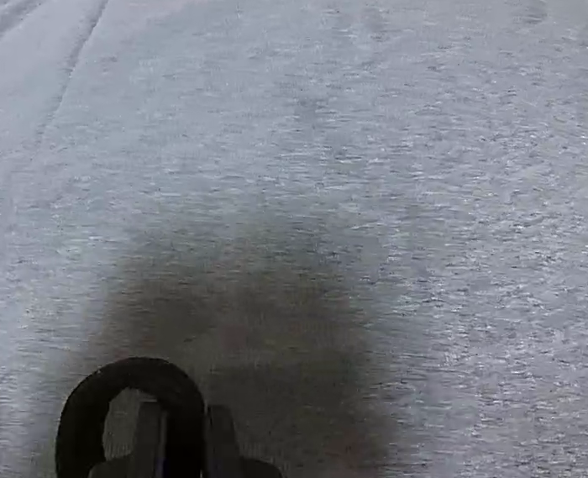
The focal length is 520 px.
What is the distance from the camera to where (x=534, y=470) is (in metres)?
0.114

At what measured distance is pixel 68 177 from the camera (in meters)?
0.218

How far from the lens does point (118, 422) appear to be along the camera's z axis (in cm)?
12.2

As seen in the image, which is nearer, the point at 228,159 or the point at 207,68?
the point at 228,159

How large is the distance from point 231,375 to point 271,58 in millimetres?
152

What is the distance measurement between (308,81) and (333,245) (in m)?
0.086

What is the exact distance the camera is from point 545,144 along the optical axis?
173 millimetres

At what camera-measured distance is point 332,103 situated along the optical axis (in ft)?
0.674

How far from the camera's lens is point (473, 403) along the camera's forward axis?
0.422 ft

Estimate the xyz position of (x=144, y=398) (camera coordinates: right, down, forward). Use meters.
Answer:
(-0.038, 0.041, 0.125)

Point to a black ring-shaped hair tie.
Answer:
(129, 374)

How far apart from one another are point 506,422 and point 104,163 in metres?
0.188

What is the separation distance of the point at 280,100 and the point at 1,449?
175 millimetres

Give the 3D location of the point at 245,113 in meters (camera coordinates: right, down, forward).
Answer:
(-0.019, -0.053, 0.213)

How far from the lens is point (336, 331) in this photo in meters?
0.149

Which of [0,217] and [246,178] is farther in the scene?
[0,217]

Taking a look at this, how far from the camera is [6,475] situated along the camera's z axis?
0.139 meters

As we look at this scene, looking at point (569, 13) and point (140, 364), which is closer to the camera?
point (140, 364)
